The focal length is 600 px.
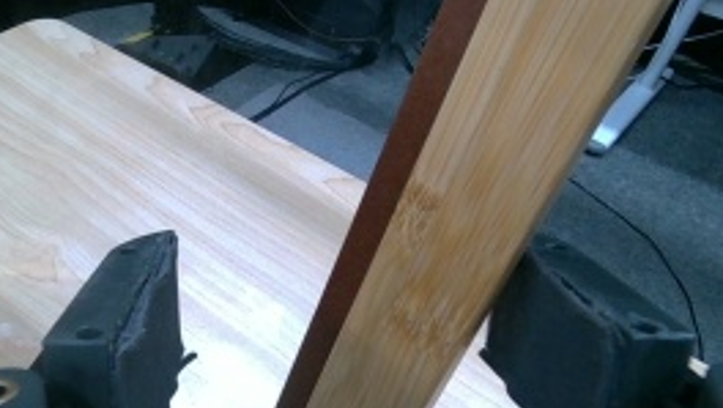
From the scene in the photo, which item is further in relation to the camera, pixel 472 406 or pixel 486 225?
pixel 472 406

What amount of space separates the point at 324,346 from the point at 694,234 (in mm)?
1488

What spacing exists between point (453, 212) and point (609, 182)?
1.490 metres

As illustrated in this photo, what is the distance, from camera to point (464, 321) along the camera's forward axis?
0.088m

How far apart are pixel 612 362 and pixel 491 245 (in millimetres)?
20

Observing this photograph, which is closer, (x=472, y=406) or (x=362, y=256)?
(x=362, y=256)

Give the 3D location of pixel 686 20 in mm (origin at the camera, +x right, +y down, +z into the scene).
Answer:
(795, -452, 1607)

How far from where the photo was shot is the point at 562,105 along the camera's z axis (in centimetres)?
8.4

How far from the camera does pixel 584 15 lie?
0.082 meters

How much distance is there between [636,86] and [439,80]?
1807 mm

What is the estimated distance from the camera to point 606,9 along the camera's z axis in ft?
0.258

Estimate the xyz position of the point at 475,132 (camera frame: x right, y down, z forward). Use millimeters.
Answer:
(16, -10, 90)

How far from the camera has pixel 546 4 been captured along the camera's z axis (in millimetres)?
84

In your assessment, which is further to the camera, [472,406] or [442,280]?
[472,406]

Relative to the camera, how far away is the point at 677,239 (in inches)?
54.01

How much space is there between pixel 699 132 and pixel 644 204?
37.5 cm

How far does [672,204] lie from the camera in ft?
4.766

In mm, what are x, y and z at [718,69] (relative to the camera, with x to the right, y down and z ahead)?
(1002, -377, 1844)

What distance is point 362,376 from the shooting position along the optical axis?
0.086 m

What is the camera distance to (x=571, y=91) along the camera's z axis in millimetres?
84
